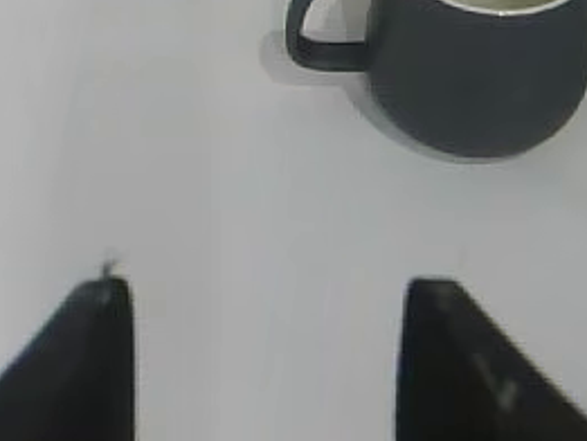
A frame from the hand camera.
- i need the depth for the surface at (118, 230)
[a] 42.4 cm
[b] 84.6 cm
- [a]
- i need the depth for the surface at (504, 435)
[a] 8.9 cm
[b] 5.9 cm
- [a]
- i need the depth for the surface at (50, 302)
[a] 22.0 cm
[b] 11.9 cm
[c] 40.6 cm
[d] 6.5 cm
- [c]
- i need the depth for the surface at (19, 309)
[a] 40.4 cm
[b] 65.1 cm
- [a]
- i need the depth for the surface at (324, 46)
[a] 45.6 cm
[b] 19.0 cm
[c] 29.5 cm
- [a]
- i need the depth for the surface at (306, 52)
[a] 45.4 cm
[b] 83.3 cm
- [a]
